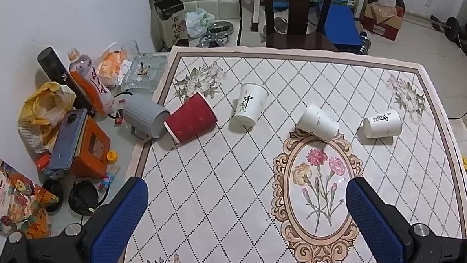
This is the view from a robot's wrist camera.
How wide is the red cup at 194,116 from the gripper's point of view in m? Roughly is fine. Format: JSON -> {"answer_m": 0.08}
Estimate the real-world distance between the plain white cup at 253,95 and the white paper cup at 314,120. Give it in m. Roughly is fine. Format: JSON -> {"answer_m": 0.15}
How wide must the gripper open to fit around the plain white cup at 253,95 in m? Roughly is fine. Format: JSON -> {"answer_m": 0.06}
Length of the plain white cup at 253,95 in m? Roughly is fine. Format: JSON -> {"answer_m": 0.10}
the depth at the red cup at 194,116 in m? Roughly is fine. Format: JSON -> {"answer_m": 0.53}
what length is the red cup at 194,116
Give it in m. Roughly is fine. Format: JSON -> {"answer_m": 0.11}
